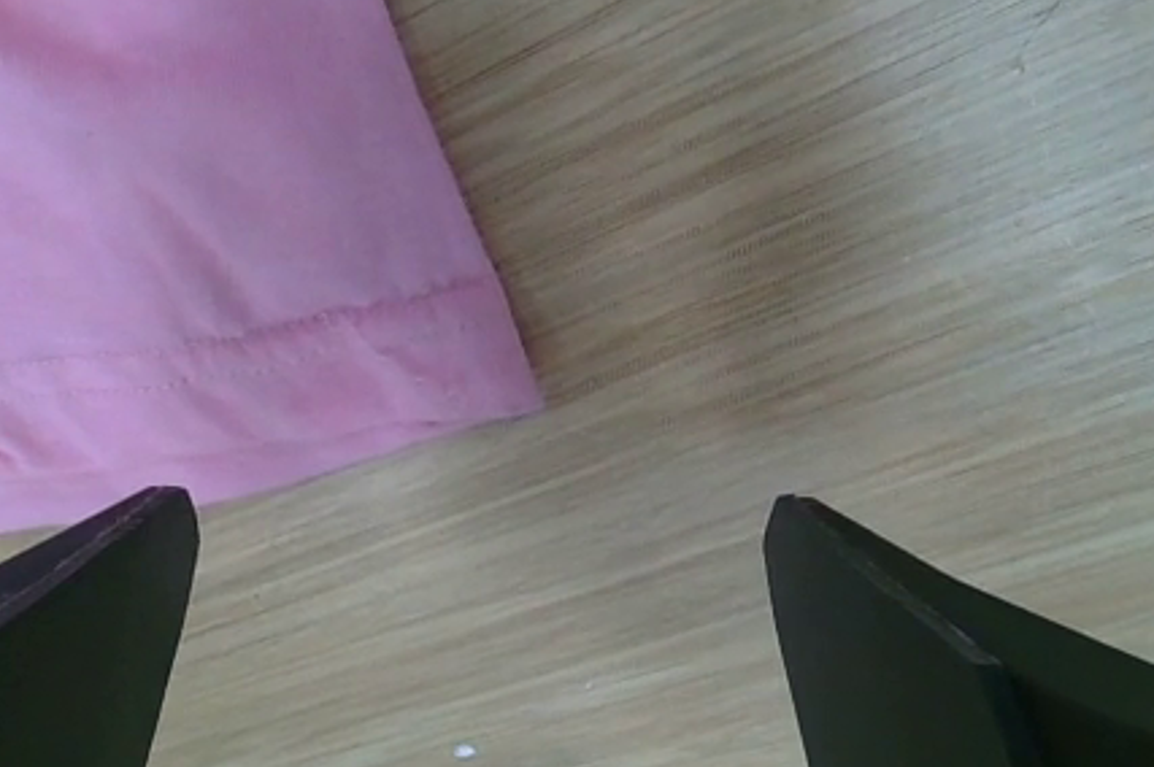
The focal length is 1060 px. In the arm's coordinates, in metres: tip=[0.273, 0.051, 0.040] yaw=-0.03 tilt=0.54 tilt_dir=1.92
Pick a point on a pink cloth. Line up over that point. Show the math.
Pink cloth: pixel (39, 187)
Spot straight below the gripper: (511, 434)
Offset right in the picture ≈ -0.079 m
Offset up in the picture ≈ 0.037 m
Picture right, in the arm's axes = (cos(yaw), sin(yaw)) = (cos(-0.03), sin(-0.03)) = (1.000, -0.030)
Picture up, in the arm's axes = (-sin(yaw), cos(yaw)) = (0.030, 1.000)
Move = offset right × picture right + offset up × picture up = -0.079 × (1.000, -0.030) + 0.037 × (0.030, 1.000) = (-0.078, 0.039) m
New position = tip + move = (0.273, 0.051) + (-0.078, 0.039) = (0.195, 0.090) m
Distance to move = √((-0.078)² + 0.039²) = 0.087 m
Lined up before moving (within 0.02 m)? 0.087 ≥ 0.02, so no
